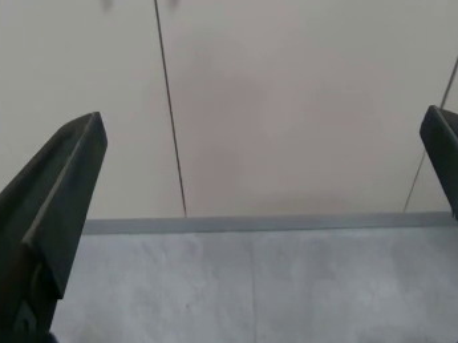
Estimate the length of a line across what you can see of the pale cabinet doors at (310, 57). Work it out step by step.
Actual span ≈ 38.3 cm
Opposite edges: (167, 57), (454, 57)
Span in pixels = 454 − 167 = 287 px
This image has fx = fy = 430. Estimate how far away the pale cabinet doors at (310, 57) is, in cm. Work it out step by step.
Depth = focal length × actual span / span in pixels = 430 × 38.3 / 287 = 57.4 cm
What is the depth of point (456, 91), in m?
0.61
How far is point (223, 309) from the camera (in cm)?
74.8
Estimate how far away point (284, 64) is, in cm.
57.3
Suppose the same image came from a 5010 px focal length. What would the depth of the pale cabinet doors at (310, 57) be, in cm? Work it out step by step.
Depth = focal length × actual span / span in pixels = 5010 × 38.3 / 287 = 668.6 cm
